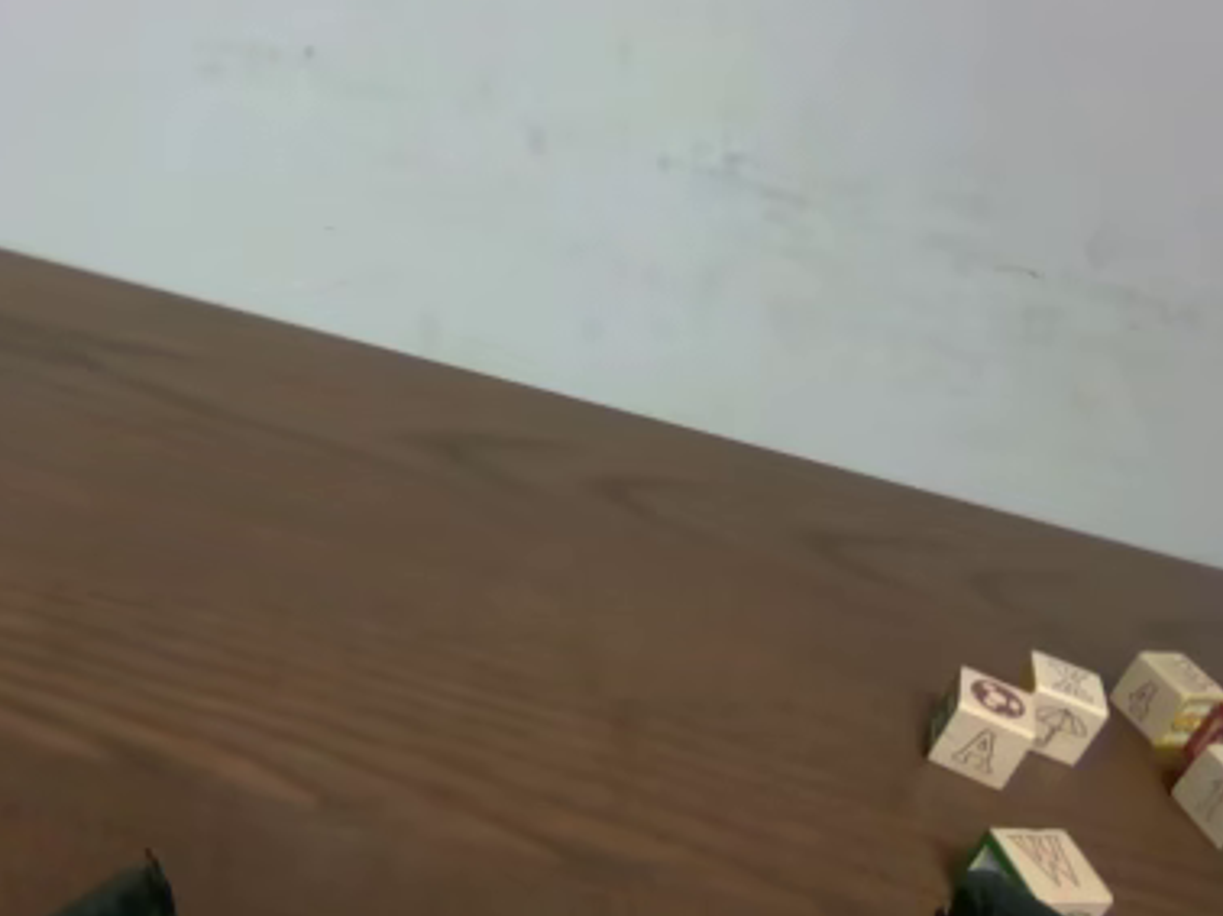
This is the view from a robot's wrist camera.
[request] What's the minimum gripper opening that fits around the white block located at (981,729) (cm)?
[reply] 3.4 cm
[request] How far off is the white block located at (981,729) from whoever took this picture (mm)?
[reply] 395 mm
